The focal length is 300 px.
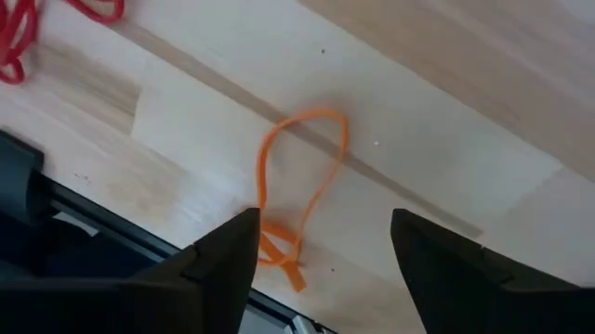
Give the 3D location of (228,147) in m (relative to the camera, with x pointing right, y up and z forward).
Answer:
(-0.031, 0.009, 0.134)

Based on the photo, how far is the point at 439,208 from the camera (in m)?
0.13

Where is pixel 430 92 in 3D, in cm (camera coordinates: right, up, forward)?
(4.7, 2.7, 10.6)

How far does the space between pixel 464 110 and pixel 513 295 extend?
2.83 inches

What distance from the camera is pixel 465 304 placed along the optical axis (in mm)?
66

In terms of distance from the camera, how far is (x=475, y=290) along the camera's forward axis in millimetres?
63

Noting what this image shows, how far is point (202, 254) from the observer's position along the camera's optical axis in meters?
0.07

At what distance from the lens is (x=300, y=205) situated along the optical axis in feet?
0.46

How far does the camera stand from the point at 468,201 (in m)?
0.12

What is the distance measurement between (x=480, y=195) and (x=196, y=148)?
12.2 centimetres

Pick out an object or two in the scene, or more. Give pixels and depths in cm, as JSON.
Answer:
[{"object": "black frame rail", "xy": [112, 224], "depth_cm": 17.4}]

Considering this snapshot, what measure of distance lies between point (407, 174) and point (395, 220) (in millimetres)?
28

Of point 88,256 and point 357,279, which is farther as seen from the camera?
point 88,256

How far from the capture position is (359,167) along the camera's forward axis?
12.6 cm

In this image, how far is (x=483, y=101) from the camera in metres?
0.10

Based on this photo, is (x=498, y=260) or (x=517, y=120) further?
(x=517, y=120)

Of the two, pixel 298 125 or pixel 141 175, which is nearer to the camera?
pixel 298 125

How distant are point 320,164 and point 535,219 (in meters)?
0.09
